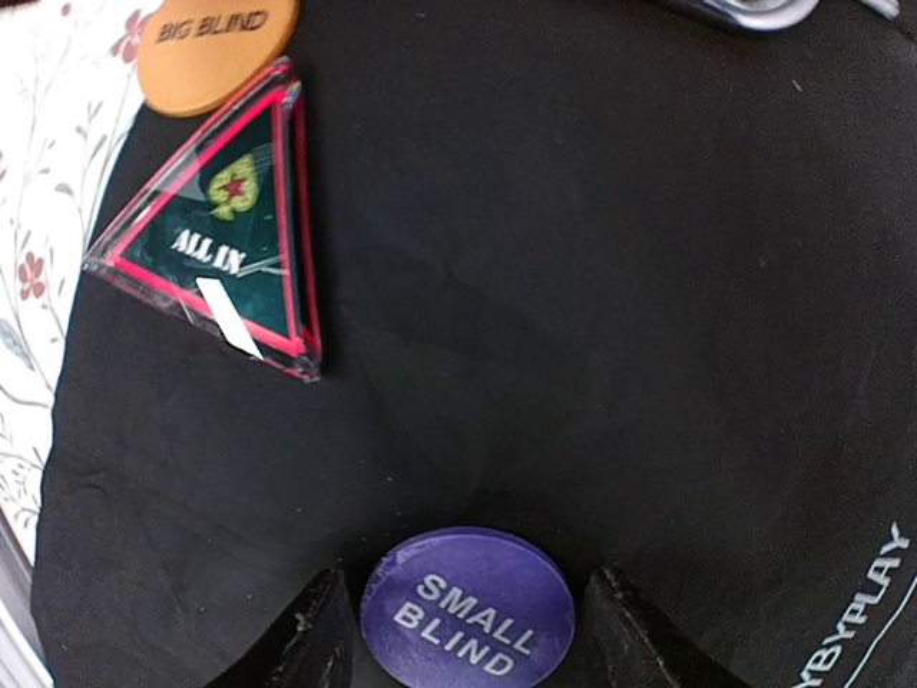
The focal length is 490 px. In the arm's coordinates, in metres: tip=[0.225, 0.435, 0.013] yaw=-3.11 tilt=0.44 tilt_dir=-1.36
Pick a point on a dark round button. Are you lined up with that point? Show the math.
Dark round button: pixel (466, 608)
Where the gripper would land: (467, 591)
Offset right in the picture ≈ 0.000 m
Offset up in the picture ≈ -0.002 m
Picture right, in the arm's axes = (cos(yaw), sin(yaw)) = (cos(-3.11), sin(-3.11)) = (-1.000, -0.032)
Picture up, in the arm's axes = (-sin(yaw), cos(yaw)) = (0.032, -1.000)
Move = offset right × picture right + offset up × picture up = 0.000 × (-1.000, -0.032) + (-0.002) × (0.032, -1.000) = (0.000, 0.002) m
New position = tip + move = (0.225, 0.435) + (0.000, 0.002) = (0.225, 0.437) m
Distance to move = √(0.000² + 0.002²) = 0.002 m
Lined up (within 0.02 m)? 0.002 < 0.02, so yes
